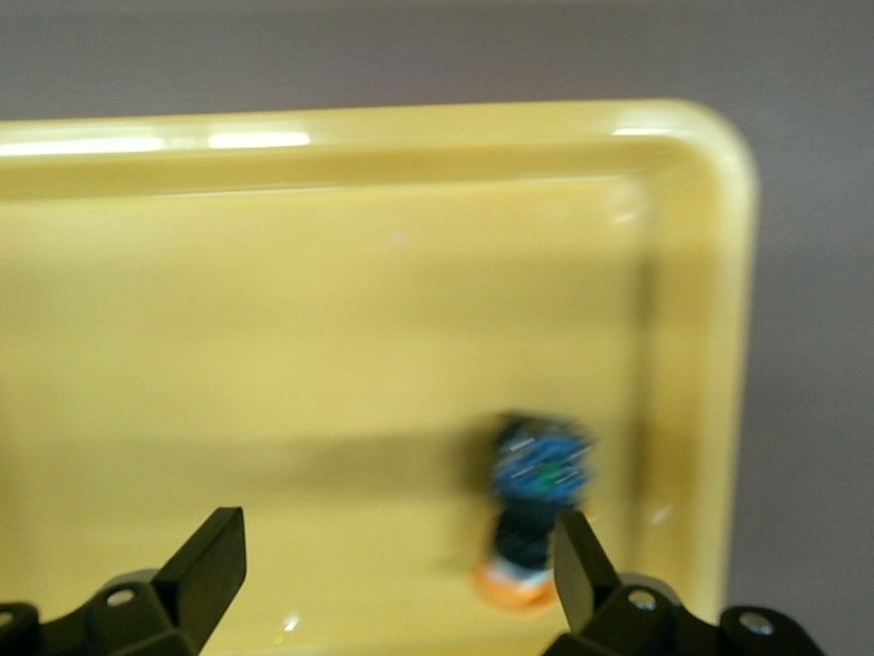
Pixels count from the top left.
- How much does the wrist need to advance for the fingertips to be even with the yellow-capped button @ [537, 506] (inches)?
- About 2.0 in.
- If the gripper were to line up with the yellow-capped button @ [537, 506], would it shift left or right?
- Right, that's it.
